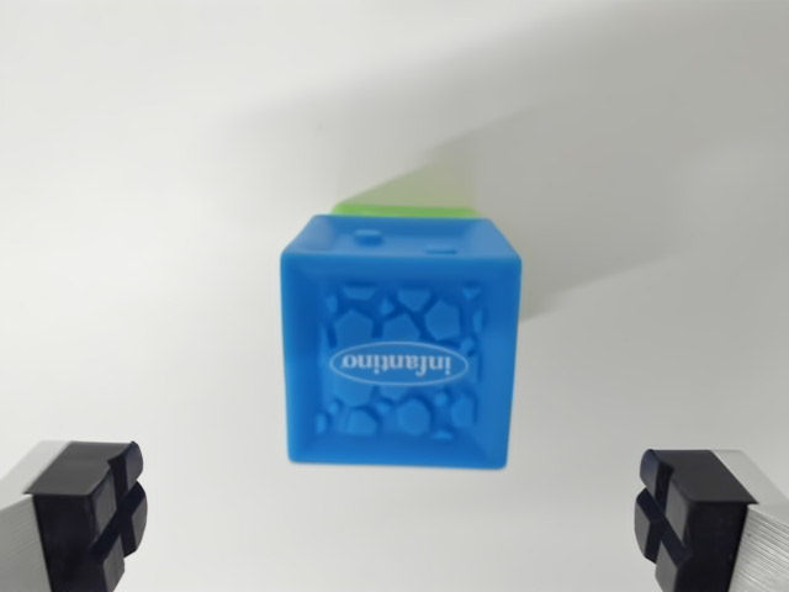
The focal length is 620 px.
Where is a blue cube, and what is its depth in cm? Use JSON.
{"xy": [401, 305], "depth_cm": 14.3}
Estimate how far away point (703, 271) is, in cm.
24.5
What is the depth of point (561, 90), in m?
0.226
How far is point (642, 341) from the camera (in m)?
0.253
